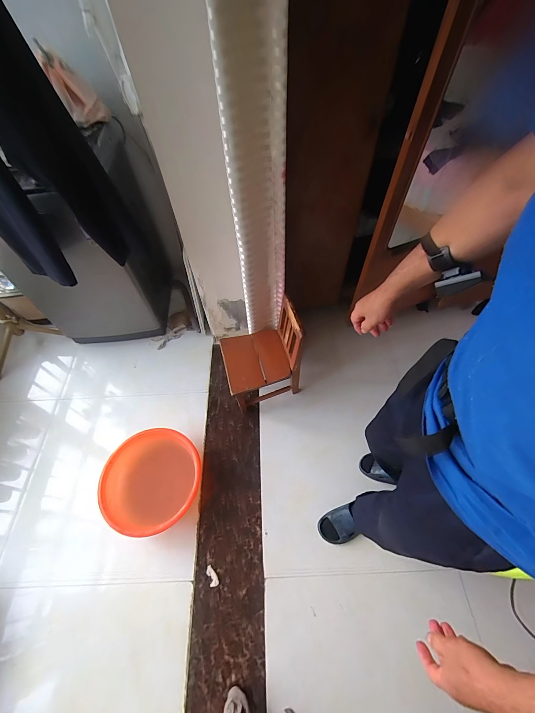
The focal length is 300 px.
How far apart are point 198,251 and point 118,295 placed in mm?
495

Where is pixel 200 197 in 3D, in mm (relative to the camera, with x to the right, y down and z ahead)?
(-260, -613, 1156)

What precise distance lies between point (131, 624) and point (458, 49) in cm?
219.8

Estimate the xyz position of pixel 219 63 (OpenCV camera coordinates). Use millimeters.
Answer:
(-104, -639, 654)

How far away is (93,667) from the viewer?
1.261 metres

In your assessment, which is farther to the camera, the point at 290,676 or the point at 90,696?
the point at 90,696

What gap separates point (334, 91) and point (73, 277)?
1144mm

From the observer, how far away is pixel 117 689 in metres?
1.188

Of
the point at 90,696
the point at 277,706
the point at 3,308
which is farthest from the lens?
the point at 3,308

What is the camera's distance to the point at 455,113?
6.198 ft

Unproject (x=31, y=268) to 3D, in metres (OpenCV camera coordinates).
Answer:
(-0.910, -0.340, 1.160)

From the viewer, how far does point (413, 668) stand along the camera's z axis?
1033mm

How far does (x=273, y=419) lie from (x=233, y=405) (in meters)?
0.218

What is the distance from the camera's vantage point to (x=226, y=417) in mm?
1497

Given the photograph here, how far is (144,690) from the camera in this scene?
113.1 centimetres

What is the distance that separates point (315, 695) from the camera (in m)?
0.994

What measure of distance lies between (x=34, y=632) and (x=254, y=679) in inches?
39.02

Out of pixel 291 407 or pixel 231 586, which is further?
pixel 291 407

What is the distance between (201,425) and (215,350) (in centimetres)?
44.7

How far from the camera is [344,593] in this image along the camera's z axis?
1128 mm

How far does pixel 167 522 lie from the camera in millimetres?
1183

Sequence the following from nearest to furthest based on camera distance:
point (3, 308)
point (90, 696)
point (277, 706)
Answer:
point (277, 706) → point (90, 696) → point (3, 308)

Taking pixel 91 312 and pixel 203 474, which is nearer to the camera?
pixel 203 474
